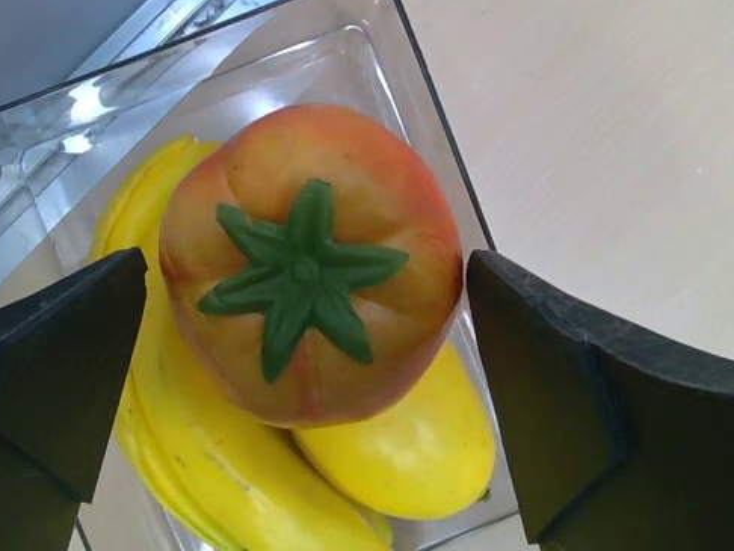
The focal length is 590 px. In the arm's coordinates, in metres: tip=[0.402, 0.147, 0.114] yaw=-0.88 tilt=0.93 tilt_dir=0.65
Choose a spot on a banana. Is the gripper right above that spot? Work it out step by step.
Banana: at (203, 459)
Going straight down, the gripper lands at: (305, 261)
Gap right in the picture ≈ -0.032 m
Gap up in the picture ≈ -0.063 m
Picture right, in the arm's axes = (cos(yaw), sin(yaw)) = (cos(-0.88), sin(-0.88)) = (0.637, -0.771)
Picture up, in the arm's axes = (-sin(yaw), cos(yaw)) = (0.771, 0.637)
Move = gap right × picture right + gap up × picture up = -0.032 × (0.637, -0.771) + (-0.063) × (0.771, 0.637) = (-0.069, -0.015) m
Target = tip + move = (0.402, 0.147) + (-0.069, -0.015) = (0.333, 0.132) m
Distance to move = √((-0.069)² + (-0.015)²) = 0.071 m
Lined up (within 0.02 m)? 0.071 ≥ 0.02, so no
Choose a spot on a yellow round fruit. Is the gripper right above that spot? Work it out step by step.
Yellow round fruit: at (408, 447)
Going straight down, the gripper lands at: (305, 261)
Gap right in the picture ≈ 0.035 m
Gap up in the picture ≈ -0.066 m
Picture right, in the arm's axes = (cos(yaw), sin(yaw)) = (cos(-0.88), sin(-0.88)) = (0.637, -0.771)
Picture up, in the arm's axes = (-sin(yaw), cos(yaw)) = (0.771, 0.637)
Move = gap right × picture right + gap up × picture up = 0.035 × (0.637, -0.771) + (-0.066) × (0.771, 0.637) = (-0.029, -0.069) m
Target = tip + move = (0.402, 0.147) + (-0.029, -0.069) = (0.373, 0.078) m
Distance to move = √((-0.029)² + (-0.069)²) = 0.075 m
Lined up (within 0.02 m)? 0.075 ≥ 0.02, so no
